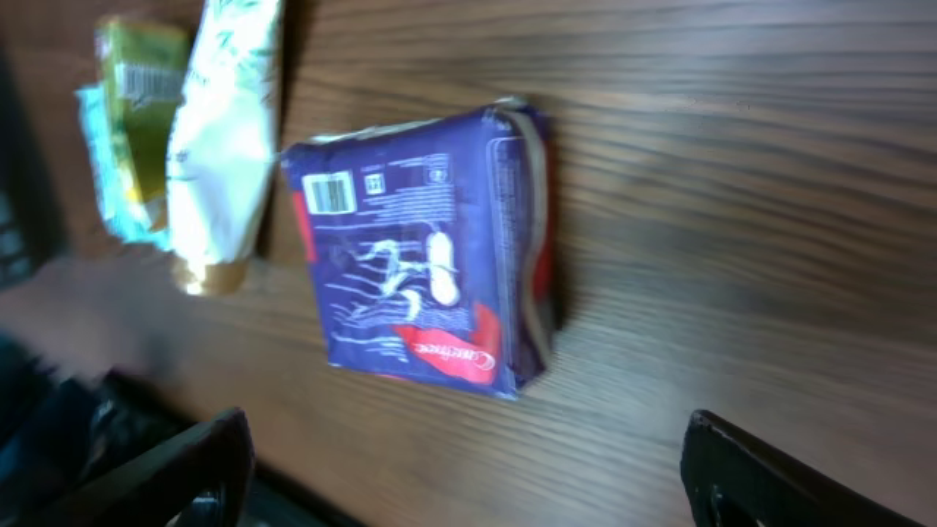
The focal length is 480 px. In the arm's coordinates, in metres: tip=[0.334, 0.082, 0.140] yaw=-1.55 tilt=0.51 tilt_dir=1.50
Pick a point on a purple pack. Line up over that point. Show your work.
Purple pack: at (420, 199)
Going straight down, the gripper lands at: (626, 230)
Gap right in the picture ≈ -0.072 m
Gap up in the picture ≈ 0.018 m
Picture right, in the arm's axes = (cos(yaw), sin(yaw)) = (cos(-1.55), sin(-1.55)) = (0.021, -1.000)
Picture up, in the arm's axes = (-sin(yaw), cos(yaw)) = (1.000, 0.021)
Move = gap right × picture right + gap up × picture up = -0.072 × (0.021, -1.000) + 0.018 × (1.000, 0.021) = (0.016, 0.072) m
New position = tip + move = (0.334, 0.082) + (0.016, 0.072) = (0.350, 0.154) m
Length of the move = √(0.016² + 0.072²) = 0.074 m
Lined up before moving (within 0.02 m)? 0.074 ≥ 0.02, so no
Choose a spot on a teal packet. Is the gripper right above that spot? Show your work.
Teal packet: at (112, 210)
Going straight down, the gripper lands at: (626, 230)
Gap right in the picture ≈ -0.389 m
Gap up in the picture ≈ -0.035 m (measured in the arm's xy plane; from this camera angle, the point appears above the landing spot)
Picture right, in the arm's axes = (cos(yaw), sin(yaw)) = (cos(-1.55), sin(-1.55)) = (0.021, -1.000)
Picture up, in the arm's axes = (-sin(yaw), cos(yaw)) = (1.000, 0.021)
Move = gap right × picture right + gap up × picture up = -0.389 × (0.021, -1.000) + (-0.035) × (1.000, 0.021) = (-0.043, 0.388) m
New position = tip + move = (0.334, 0.082) + (-0.043, 0.388) = (0.291, 0.470) m
Length of the move = √((-0.043)² + 0.388²) = 0.390 m
Lined up (within 0.02 m)? 0.390 ≥ 0.02, so no
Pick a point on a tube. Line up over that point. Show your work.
Tube: at (223, 139)
Going straight down, the gripper lands at: (626, 230)
Gap right in the picture ≈ -0.229 m
Gap up in the picture ≈ 0.030 m
Picture right, in the arm's axes = (cos(yaw), sin(yaw)) = (cos(-1.55), sin(-1.55)) = (0.021, -1.000)
Picture up, in the arm's axes = (-sin(yaw), cos(yaw)) = (1.000, 0.021)
Move = gap right × picture right + gap up × picture up = -0.229 × (0.021, -1.000) + 0.030 × (1.000, 0.021) = (0.025, 0.230) m
New position = tip + move = (0.334, 0.082) + (0.025, 0.230) = (0.359, 0.312) m
Length of the move = √(0.025² + 0.230²) = 0.231 m
Lined up before moving (within 0.02 m)? 0.231 ≥ 0.02, so no
